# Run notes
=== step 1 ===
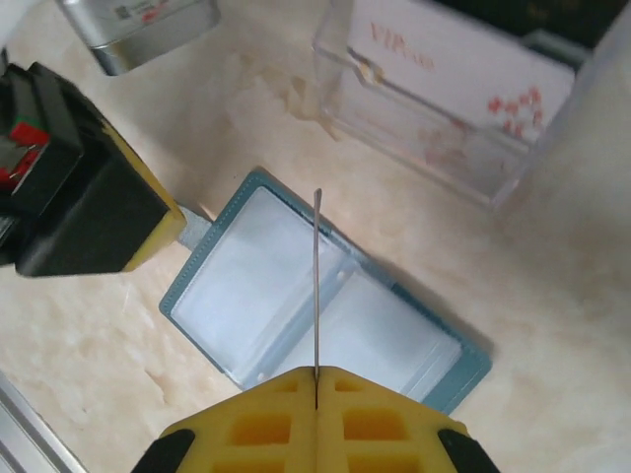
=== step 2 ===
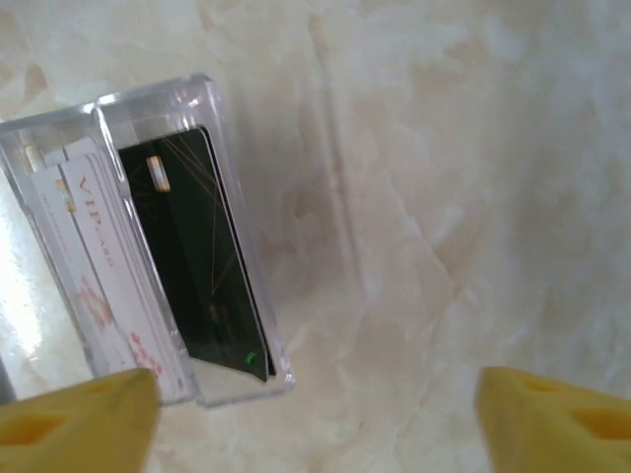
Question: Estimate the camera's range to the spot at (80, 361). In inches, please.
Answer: 6.9 in

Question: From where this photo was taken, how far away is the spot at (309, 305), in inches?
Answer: 7.6 in

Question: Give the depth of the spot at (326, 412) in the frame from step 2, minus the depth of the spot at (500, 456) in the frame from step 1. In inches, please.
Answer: 1.1 in

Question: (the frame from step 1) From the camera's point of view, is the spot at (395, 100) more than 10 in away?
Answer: no

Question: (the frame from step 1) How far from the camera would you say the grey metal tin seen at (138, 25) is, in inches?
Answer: 4.5 in

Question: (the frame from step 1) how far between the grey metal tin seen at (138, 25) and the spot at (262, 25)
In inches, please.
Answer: 4.9 in

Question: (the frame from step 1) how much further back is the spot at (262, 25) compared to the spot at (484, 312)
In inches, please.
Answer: 1.4 in

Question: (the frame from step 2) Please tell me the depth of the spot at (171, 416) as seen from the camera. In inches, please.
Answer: 7.5 in

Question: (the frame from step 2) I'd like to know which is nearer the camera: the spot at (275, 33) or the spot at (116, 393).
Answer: the spot at (116, 393)

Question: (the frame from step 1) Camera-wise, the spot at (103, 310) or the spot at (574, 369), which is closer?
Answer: the spot at (574, 369)

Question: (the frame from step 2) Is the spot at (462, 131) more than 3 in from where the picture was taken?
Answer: yes

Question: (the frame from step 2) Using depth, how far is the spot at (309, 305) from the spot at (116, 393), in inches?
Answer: 4.8 in

